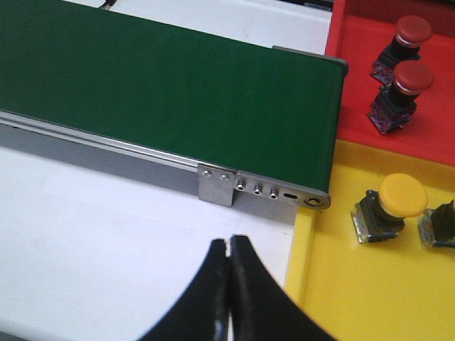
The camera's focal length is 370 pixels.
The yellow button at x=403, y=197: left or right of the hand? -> My answer: right.
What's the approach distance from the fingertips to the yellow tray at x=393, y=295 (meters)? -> It's 0.165 meters.
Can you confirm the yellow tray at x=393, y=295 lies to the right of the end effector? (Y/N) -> Y
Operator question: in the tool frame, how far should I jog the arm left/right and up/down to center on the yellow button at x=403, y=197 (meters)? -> It's 0.132 meters to the right and 0.052 meters down in the gripper's frame.
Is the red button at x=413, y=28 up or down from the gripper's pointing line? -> For pointing at the red button at x=413, y=28, the required vertical shift in the gripper's own frame is up.
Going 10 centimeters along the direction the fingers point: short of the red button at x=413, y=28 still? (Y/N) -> Y
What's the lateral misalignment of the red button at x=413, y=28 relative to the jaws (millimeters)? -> About 187 millimeters to the right.
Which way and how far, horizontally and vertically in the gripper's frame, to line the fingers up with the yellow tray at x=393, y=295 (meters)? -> To center the yellow tray at x=393, y=295 on the tool axis, the gripper moves 0.139 meters to the right and 0.147 meters down.
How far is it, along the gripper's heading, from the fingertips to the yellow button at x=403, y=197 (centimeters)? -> About 16.3 centimeters, forward only.
